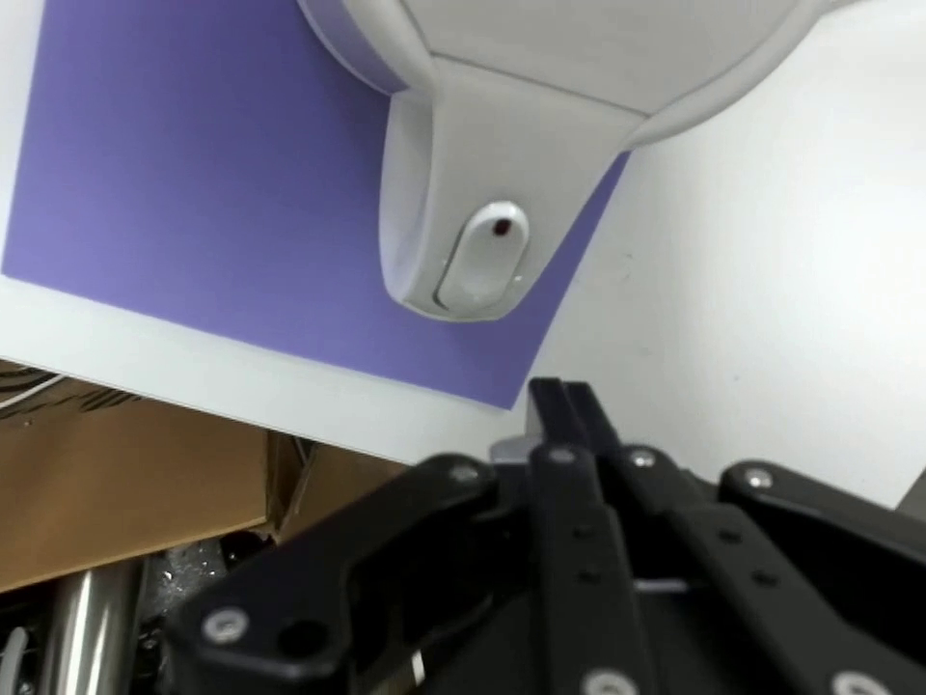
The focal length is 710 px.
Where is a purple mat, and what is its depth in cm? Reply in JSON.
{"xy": [201, 194], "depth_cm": 31.9}
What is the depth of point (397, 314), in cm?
35.6
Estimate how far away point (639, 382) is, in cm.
40.1
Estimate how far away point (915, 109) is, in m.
0.36
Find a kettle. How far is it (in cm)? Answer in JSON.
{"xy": [607, 42], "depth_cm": 14.5}
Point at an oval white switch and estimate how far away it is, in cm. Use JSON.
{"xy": [482, 255], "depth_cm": 17.1}
